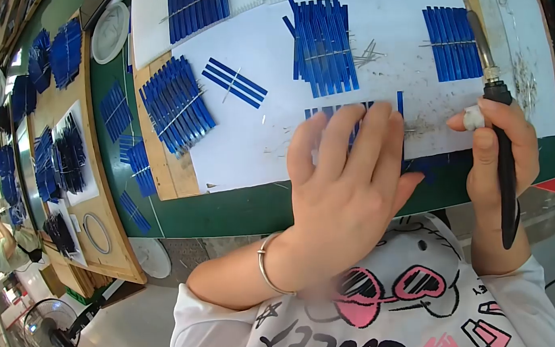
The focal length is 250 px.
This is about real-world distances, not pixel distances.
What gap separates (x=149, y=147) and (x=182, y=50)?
0.12 m

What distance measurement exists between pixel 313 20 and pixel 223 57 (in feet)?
0.29

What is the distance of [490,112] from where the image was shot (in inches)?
4.26

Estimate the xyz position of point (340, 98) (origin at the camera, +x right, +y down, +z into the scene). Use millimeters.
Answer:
(52, -63, 196)

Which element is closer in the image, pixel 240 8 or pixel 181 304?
pixel 240 8

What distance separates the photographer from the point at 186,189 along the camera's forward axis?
26.3 centimetres

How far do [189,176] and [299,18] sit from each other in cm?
19.0

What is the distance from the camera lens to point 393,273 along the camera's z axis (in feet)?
0.77

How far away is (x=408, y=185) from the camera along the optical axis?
0.643 ft

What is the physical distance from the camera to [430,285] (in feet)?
0.68

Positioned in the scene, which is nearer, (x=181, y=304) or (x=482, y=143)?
(x=482, y=143)

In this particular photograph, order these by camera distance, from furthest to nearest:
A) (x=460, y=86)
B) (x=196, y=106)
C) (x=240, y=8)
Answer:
(x=196, y=106) → (x=240, y=8) → (x=460, y=86)

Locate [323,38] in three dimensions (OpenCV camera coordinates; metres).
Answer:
(0.035, -0.113, 0.184)

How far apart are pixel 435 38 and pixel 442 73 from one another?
33 millimetres

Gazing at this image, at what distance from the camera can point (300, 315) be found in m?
0.22

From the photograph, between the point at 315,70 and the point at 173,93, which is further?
the point at 173,93

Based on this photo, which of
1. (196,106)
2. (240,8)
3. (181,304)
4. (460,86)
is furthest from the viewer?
(181,304)

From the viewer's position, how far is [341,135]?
0.15 m

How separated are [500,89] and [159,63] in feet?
1.01

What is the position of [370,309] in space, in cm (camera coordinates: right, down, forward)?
(8.5, 13.4, 20.2)

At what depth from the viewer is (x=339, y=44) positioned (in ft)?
0.60

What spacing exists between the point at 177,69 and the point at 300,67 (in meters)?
0.13

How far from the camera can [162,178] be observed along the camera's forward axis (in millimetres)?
270
